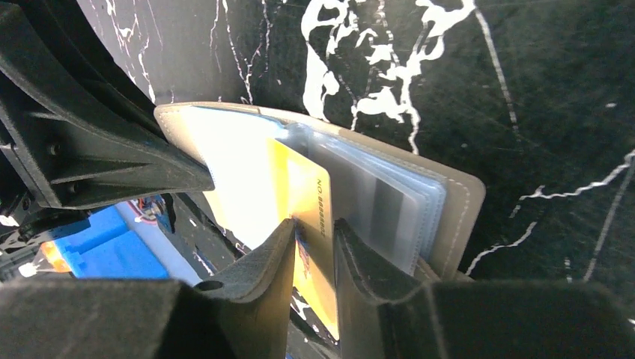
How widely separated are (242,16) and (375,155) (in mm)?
87

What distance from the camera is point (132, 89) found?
167 mm

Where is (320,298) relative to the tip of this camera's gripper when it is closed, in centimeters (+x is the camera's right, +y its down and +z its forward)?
(0.3, 3.7, 0.8)

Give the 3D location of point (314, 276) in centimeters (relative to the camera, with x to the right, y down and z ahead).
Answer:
(-0.2, 4.4, 15.4)

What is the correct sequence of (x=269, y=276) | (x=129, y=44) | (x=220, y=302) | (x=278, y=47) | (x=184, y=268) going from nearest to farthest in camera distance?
1. (x=220, y=302)
2. (x=269, y=276)
3. (x=278, y=47)
4. (x=129, y=44)
5. (x=184, y=268)

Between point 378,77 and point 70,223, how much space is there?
375 millimetres

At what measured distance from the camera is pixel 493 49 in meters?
0.084

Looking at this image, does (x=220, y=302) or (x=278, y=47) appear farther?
(x=278, y=47)

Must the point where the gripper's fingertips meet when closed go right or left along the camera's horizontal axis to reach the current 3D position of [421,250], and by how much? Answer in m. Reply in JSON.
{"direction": "right", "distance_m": 0.041}

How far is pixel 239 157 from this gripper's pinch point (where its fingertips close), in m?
0.051

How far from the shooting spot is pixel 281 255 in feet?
0.332

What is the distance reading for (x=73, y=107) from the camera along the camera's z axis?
0.436ft

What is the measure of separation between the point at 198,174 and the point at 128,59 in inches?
5.84

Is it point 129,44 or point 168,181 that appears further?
point 129,44

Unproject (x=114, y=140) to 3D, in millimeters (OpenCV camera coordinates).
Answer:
(-95, -20, 151)

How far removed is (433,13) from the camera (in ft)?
0.295

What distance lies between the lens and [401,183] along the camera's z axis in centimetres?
11.6

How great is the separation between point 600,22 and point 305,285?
145mm

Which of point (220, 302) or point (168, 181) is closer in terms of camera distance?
point (220, 302)

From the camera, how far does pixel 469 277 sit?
122mm

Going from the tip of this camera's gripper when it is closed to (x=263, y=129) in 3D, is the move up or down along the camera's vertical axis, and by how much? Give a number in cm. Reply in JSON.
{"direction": "up", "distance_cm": 4.3}

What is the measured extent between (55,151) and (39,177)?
1.4 centimetres

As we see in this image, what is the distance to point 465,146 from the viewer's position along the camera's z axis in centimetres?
10.1

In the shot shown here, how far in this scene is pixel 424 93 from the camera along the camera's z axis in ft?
0.336

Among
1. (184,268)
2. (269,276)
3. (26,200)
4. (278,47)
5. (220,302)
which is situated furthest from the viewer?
(184,268)

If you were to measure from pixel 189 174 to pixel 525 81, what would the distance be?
0.532ft

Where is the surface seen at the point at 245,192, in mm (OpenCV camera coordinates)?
(-40, 5, 178)
